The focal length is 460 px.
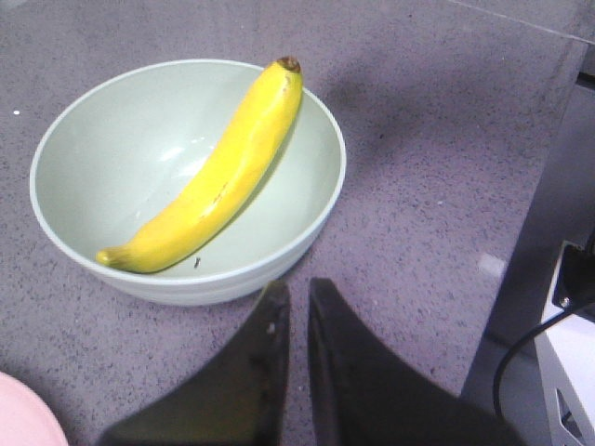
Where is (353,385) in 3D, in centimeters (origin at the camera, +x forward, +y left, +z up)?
(6.7, -0.8, -2.6)

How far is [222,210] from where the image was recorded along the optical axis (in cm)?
32.7

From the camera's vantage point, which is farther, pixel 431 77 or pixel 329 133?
pixel 431 77

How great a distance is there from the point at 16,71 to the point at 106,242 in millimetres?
279

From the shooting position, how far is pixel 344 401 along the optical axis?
62 millimetres

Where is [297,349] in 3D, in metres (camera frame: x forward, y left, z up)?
(0.315, 0.001, -0.100)

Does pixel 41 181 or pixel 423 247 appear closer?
pixel 41 181

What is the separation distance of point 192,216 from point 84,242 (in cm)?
7.1

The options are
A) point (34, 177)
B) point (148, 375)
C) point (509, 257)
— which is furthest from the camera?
point (509, 257)

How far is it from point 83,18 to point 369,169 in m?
0.382

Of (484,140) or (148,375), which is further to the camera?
(484,140)

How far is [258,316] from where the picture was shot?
92 millimetres

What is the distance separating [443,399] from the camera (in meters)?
0.063

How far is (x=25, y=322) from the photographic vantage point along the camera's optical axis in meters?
0.311

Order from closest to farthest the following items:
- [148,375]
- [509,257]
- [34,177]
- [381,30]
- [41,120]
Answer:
[34,177] → [148,375] → [509,257] → [41,120] → [381,30]

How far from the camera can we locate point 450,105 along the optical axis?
1.602 ft

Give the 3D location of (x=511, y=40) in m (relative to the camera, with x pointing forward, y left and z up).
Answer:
(0.571, -0.264, 0.203)

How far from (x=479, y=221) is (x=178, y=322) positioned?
0.848 ft

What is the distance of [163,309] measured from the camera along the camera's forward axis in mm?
323

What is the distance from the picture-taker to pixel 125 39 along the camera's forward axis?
518 mm

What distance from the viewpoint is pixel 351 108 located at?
1.561 feet

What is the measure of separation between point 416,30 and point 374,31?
5.5 centimetres

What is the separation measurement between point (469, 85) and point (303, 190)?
0.897ft
